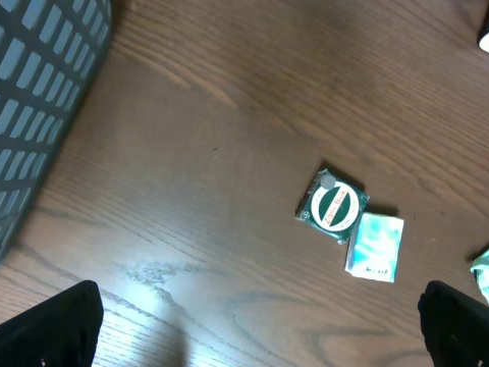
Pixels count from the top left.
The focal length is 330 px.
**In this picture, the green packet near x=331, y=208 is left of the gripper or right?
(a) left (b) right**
b

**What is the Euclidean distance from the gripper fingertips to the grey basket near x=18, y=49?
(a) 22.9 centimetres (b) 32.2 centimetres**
a

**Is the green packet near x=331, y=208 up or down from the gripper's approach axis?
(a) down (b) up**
a

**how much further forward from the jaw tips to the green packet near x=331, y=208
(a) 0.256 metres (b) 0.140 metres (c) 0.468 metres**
a

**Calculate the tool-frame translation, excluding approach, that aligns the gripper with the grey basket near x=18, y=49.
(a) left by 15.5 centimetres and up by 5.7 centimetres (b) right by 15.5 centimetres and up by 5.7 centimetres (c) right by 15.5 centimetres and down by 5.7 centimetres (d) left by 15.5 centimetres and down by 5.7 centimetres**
a

